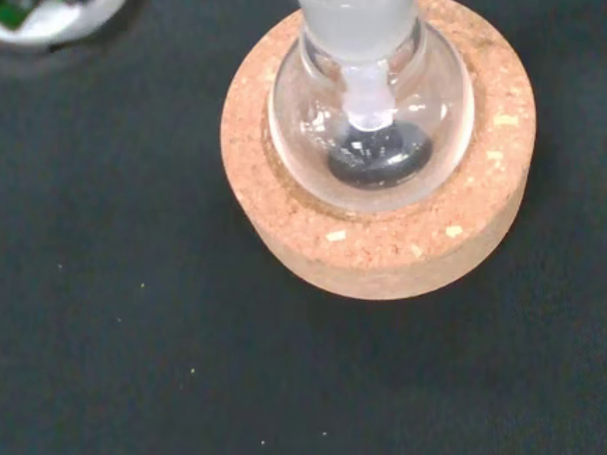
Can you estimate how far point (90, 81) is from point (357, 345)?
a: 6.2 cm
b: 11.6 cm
b
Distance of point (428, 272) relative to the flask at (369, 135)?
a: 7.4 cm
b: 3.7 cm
b
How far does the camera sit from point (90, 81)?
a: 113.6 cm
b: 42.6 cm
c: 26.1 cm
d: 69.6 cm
c
